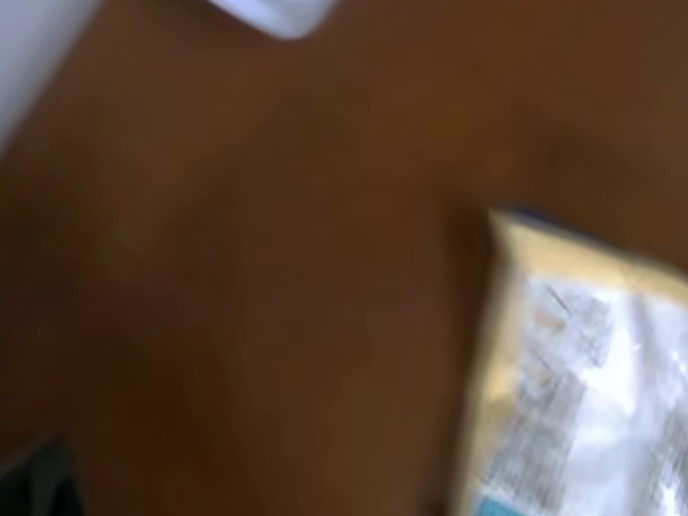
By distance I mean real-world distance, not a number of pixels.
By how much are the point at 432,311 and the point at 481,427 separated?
0.220 feet

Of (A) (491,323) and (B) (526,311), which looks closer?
(B) (526,311)

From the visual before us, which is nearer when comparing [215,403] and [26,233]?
[215,403]

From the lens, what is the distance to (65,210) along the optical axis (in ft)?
1.535

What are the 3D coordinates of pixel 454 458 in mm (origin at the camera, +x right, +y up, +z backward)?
(61, -110, -348)

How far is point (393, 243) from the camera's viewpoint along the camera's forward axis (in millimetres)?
355

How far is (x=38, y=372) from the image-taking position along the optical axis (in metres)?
0.495

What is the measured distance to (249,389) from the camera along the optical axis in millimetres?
408

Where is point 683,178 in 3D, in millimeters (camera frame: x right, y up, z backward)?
(160, 37, -285)

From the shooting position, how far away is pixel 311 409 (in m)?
0.388

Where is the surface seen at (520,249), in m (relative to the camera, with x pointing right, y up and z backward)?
(0.080, 0.004, -0.280)

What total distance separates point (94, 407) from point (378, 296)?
0.240 meters

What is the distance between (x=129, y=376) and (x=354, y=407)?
17.3 centimetres

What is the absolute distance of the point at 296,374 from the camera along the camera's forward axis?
0.392m

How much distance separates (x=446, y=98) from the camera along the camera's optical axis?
33.4 cm

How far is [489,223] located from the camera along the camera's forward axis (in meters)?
0.329

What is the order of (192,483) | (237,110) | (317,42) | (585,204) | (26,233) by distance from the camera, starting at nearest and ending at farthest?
(585,204), (317,42), (237,110), (192,483), (26,233)

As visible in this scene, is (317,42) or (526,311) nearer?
(526,311)

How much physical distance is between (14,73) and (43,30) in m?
0.038

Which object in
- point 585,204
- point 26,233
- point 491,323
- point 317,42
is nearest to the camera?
point 585,204

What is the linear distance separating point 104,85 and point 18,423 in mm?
268

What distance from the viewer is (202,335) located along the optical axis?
422mm

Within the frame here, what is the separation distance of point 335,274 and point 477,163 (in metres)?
0.106
